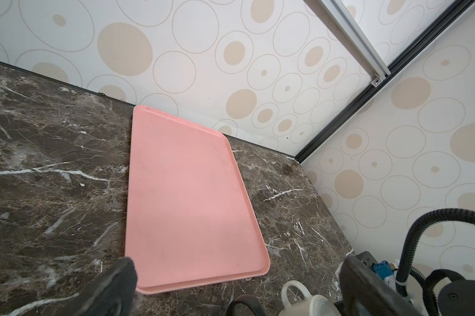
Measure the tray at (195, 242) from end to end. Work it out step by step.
Real size: about 37.1 cm
Opposite edges: (172, 115), (202, 285)
Size in pixels = sqrt((202 - 172)^2 + (285 - 115)^2) = 173 px
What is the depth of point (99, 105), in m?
0.422
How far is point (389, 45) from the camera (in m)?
0.659
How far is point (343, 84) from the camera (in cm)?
72.5
